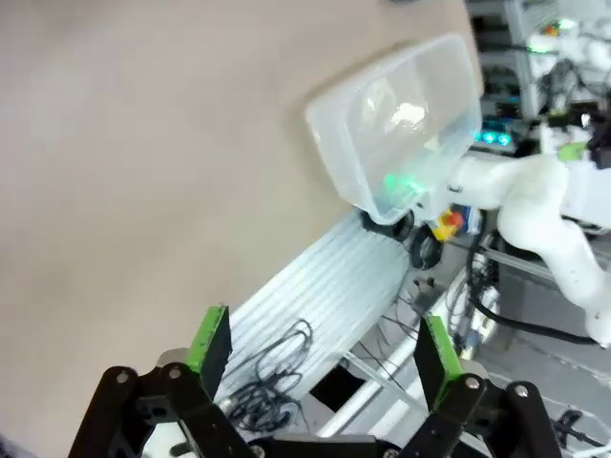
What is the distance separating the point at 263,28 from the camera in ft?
1.307

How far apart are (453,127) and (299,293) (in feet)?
1.637

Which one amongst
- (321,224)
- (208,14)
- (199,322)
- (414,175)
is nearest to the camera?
(208,14)

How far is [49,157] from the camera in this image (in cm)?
29.4

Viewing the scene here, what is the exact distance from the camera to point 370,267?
88.2 centimetres

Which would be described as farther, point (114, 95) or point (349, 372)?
point (349, 372)

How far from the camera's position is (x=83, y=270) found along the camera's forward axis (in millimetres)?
347

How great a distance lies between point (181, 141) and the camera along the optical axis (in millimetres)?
383

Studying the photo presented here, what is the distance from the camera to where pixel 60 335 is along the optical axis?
13.43 inches

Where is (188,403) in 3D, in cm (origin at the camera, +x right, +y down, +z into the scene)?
(-3.2, 4.7, 8.4)

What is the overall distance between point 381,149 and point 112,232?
44.9cm

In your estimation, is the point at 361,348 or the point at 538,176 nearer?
the point at 538,176

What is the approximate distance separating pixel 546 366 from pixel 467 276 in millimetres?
1786

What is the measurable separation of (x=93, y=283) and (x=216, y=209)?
18.4 centimetres

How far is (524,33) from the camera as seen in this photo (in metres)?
1.175

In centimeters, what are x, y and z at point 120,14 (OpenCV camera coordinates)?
(-20.6, -24.5, 29.3)

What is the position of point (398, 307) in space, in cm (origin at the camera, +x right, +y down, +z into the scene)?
(28.3, 22.3, 100.8)

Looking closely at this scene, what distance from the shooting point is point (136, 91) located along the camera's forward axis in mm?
334

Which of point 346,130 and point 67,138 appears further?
point 346,130

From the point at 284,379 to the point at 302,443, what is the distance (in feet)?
2.588

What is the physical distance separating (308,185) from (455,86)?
384 millimetres

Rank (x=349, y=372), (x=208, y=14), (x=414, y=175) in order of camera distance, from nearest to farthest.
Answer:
(x=208, y=14) < (x=414, y=175) < (x=349, y=372)

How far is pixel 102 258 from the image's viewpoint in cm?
35.9
